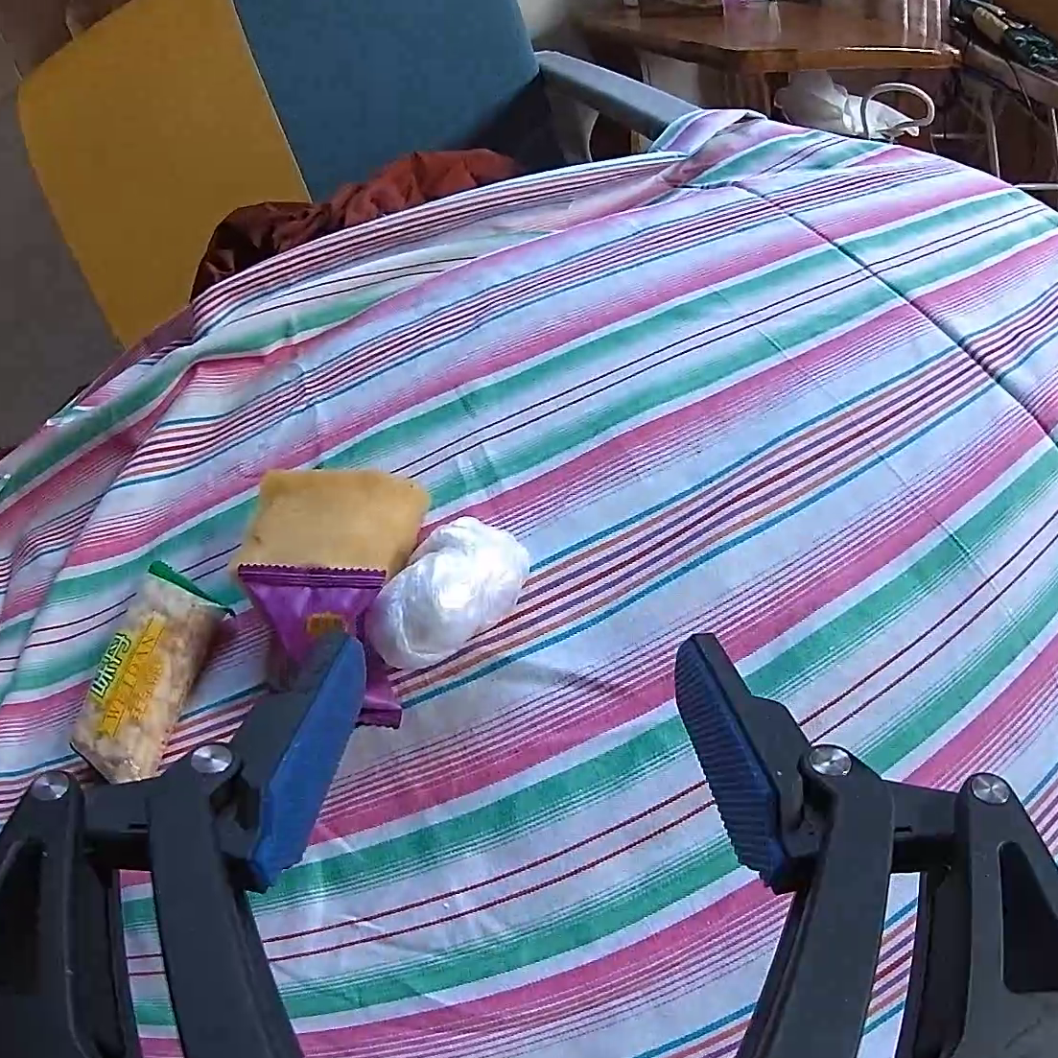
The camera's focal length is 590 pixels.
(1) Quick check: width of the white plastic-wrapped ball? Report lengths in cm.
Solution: 3.3 cm
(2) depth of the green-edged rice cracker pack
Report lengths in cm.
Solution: I'd estimate 20.2 cm.
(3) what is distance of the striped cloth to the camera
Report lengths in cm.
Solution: Its depth is about 24.8 cm.
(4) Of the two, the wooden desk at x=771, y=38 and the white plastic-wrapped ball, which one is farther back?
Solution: The wooden desk is more distant.
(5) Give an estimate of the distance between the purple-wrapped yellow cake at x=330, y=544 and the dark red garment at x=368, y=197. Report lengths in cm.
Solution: It comes to 38.7 cm.
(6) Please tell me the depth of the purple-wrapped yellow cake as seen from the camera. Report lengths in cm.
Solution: 21.4 cm from the camera.
